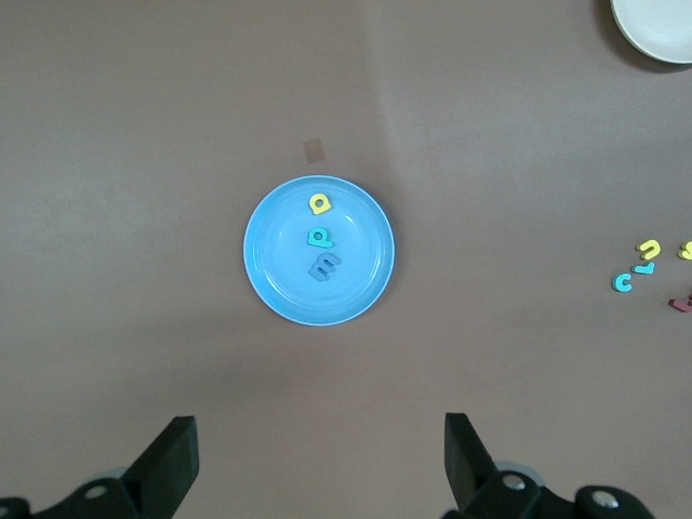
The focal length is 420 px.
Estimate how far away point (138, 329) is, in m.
0.58
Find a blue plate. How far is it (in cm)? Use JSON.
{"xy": [358, 281], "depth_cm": 56.8}
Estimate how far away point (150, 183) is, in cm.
56.2
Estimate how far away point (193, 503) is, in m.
0.61
